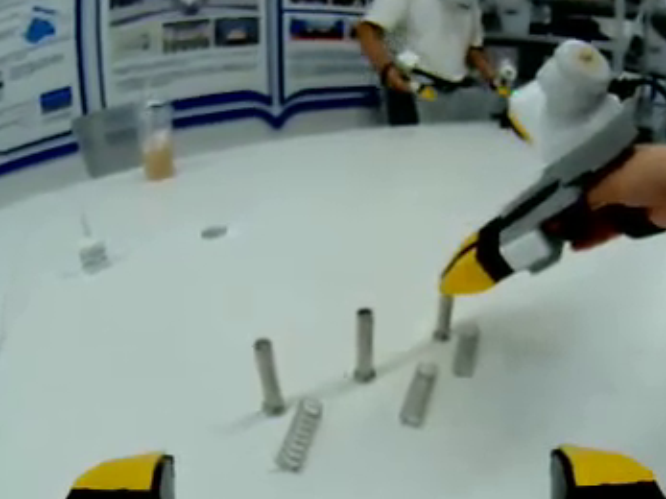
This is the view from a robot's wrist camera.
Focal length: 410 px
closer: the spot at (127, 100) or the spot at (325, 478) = The spot at (325, 478)
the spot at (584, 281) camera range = 40cm
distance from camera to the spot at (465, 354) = 30cm
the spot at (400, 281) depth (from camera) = 42cm
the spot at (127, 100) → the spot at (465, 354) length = 213cm
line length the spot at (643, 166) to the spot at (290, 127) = 240cm
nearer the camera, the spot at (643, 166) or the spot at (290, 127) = The spot at (643, 166)
